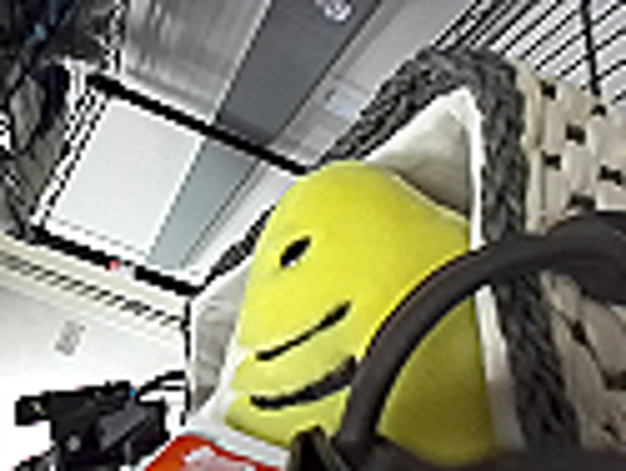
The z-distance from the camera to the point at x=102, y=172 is 1153mm.
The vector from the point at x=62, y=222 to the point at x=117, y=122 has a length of 796mm.
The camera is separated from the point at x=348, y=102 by 790mm.
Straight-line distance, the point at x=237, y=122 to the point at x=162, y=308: 2349mm.
